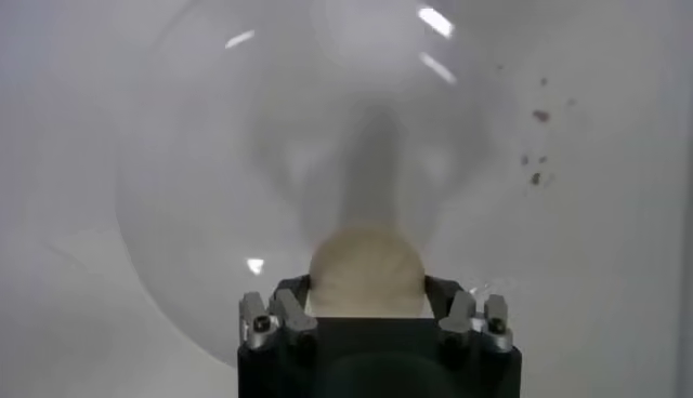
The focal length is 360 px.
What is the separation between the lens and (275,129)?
28.5 cm

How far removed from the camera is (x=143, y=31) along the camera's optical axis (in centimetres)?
27.7

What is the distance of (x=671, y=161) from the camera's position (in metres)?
0.323

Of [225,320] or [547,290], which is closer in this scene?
[225,320]

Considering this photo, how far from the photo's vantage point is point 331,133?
29.0 cm

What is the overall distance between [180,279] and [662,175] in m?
0.434

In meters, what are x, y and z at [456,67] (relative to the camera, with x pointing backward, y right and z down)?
(-0.282, 0.085, -0.106)

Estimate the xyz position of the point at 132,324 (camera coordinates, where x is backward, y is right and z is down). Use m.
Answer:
(-0.286, -0.177, 0.101)

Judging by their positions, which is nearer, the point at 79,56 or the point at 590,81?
the point at 79,56

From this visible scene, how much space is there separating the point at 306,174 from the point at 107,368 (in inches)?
8.87

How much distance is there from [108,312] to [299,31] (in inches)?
10.65

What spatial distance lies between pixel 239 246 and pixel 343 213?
0.089 metres

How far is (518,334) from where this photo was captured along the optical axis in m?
0.318

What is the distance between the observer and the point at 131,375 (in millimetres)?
287

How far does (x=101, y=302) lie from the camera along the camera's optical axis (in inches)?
11.13

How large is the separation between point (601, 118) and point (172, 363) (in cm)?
42.7

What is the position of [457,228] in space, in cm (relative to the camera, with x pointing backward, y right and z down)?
(-30.3, 9.1, 2.4)

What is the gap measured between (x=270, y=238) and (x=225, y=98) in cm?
11.6

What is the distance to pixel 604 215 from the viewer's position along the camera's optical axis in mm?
320

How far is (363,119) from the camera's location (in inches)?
11.45

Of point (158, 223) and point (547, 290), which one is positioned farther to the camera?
point (547, 290)
